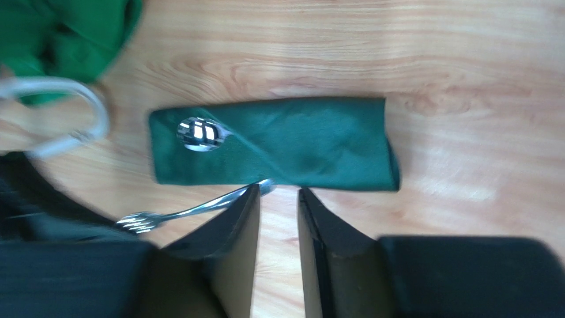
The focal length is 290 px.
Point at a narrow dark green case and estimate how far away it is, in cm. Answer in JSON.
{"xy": [298, 142], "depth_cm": 26.2}
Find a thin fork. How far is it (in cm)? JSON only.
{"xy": [199, 208], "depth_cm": 34.4}
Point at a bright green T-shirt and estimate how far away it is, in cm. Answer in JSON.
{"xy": [59, 40], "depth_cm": 35.9}
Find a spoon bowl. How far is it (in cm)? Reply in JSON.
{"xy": [199, 133], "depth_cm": 29.9}
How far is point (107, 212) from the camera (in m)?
0.415
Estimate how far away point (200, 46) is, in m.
0.299
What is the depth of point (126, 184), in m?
0.386
